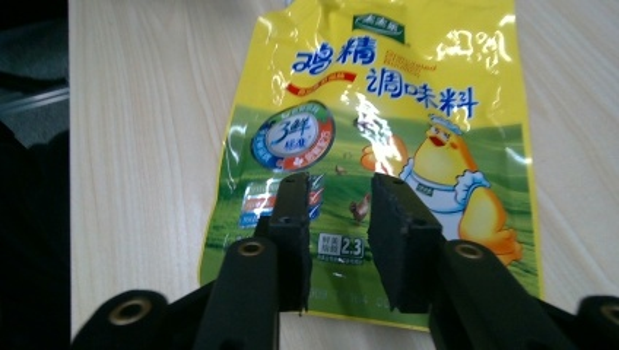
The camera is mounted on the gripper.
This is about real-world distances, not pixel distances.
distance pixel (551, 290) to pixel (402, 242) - 10.9 centimeters.
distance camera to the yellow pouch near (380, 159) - 14.2 centimeters.
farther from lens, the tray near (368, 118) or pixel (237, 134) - Not in view.
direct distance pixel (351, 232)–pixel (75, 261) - 13.5 centimeters.
